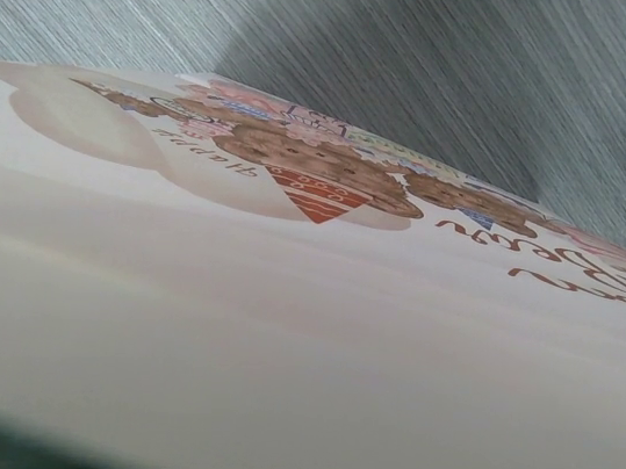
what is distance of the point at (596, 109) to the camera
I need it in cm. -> It's 24.9 centimetres away.
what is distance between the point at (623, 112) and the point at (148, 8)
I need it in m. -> ~0.269 metres
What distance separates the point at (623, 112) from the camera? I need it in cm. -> Around 24.8 centimetres.
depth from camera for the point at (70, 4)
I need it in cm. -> 26.1 centimetres, roughly.
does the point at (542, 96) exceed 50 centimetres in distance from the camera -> no
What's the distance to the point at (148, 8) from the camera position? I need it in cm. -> Looks like 25.7 centimetres.
